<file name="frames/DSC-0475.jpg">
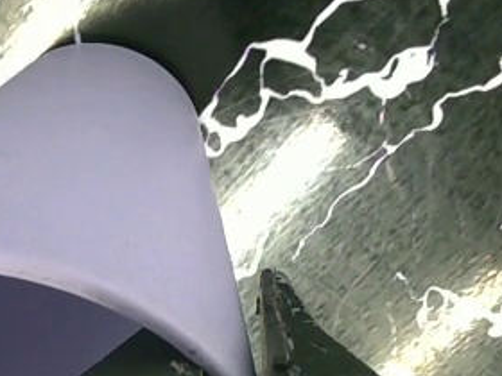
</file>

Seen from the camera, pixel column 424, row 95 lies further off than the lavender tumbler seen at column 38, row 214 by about 12.0 cm.
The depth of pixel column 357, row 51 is 20.6 cm.
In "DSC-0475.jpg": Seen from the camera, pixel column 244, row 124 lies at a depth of 21.4 cm.
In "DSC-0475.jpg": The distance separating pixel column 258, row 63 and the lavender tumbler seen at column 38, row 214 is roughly 12.6 cm.
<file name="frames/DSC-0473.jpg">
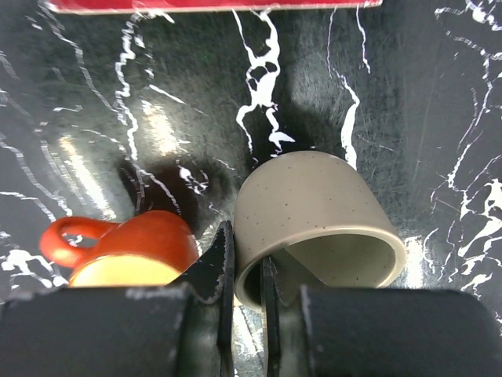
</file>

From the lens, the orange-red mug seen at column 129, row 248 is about 13.8 cm away.
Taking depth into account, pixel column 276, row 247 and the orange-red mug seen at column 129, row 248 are 7.5 cm apart.
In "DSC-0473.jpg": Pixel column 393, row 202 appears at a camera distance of 18.6 cm.
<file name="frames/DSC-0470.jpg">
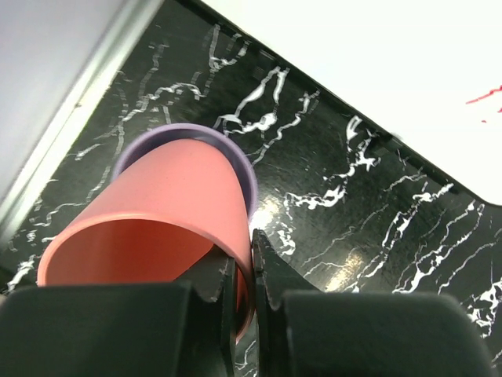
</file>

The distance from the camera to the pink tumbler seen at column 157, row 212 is 9.5 cm.
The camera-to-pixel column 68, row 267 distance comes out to 11.5 cm.
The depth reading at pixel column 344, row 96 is 27.6 cm.
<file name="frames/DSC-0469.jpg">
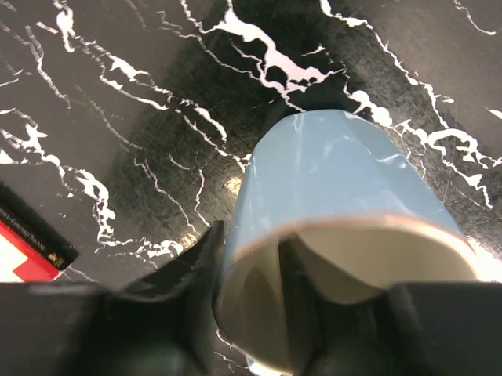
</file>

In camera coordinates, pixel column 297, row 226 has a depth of 10.5 cm.
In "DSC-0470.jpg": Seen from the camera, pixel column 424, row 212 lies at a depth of 33.8 cm.
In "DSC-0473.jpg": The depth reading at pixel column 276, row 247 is 9.8 cm.
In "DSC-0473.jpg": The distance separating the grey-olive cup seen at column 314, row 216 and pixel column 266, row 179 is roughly 3.1 cm.
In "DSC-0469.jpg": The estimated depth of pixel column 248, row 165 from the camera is 18.3 cm.
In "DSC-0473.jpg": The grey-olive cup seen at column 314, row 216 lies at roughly 9.9 cm from the camera.
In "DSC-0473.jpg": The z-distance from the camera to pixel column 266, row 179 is 12.3 cm.
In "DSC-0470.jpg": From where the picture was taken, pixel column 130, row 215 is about 9.2 cm away.
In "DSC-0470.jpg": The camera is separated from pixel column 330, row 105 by 30.3 cm.
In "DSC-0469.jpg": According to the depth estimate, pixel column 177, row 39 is 17.0 cm from the camera.
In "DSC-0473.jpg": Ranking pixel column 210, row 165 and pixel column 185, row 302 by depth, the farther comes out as pixel column 210, row 165.
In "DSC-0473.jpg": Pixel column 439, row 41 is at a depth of 14.3 cm.
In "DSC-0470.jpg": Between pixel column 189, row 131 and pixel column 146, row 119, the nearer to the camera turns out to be pixel column 189, row 131.
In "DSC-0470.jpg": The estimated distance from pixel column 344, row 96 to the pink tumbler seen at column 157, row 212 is 23.3 cm.
